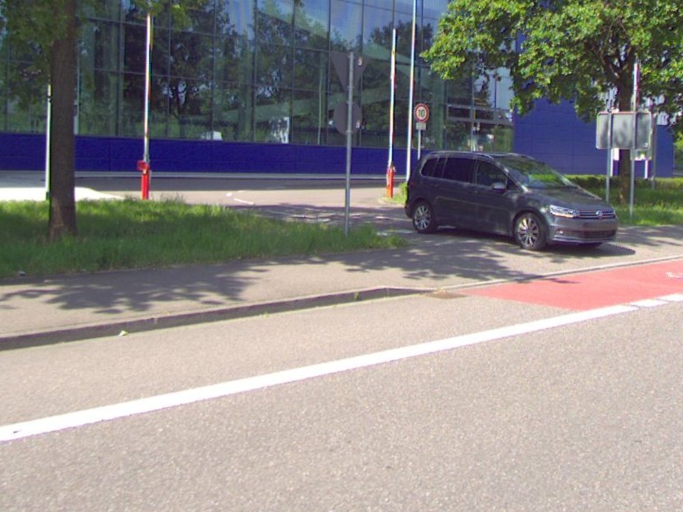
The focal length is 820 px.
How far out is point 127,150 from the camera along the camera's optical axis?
3750 centimetres

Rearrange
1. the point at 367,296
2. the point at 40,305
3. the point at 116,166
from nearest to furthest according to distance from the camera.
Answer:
the point at 40,305
the point at 367,296
the point at 116,166

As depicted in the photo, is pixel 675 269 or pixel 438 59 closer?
pixel 675 269

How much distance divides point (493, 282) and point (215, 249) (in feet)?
12.6

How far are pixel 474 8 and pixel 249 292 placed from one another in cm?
1864

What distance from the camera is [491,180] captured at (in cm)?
1618

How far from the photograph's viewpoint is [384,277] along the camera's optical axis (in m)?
10.7

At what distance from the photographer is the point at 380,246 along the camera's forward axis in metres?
13.7

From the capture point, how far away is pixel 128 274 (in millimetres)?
9877

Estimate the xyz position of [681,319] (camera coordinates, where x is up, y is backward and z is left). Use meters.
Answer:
(-0.59, -8.73, -3.42)

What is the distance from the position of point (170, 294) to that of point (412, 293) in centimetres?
299

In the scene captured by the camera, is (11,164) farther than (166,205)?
Yes

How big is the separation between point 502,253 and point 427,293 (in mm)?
4279

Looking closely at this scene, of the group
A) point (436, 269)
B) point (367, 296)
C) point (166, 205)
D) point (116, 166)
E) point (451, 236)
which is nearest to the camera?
point (367, 296)

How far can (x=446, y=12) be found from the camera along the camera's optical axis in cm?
2806

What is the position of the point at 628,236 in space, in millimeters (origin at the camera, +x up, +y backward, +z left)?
(422, -17397, -5835)

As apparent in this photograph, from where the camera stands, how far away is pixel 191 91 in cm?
5704

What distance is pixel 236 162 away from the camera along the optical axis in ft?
138

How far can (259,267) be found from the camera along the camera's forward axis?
35.5 feet

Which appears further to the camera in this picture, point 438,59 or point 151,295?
point 438,59

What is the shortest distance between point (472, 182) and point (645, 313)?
708 centimetres

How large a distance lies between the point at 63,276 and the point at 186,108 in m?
51.3

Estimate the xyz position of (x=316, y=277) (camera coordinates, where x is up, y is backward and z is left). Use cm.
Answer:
(-25, -1024, 33)
